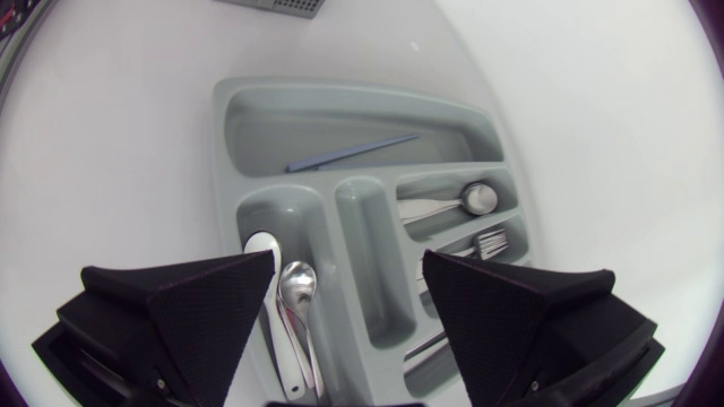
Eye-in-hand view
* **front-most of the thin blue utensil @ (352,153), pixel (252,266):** pixel (252,266)
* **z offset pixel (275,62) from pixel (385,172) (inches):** 1.4
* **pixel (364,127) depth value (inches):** 10.4
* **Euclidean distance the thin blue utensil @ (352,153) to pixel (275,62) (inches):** 4.9
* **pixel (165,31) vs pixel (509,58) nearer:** pixel (165,31)
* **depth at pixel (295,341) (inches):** 6.3
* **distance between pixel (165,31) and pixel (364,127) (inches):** 9.5
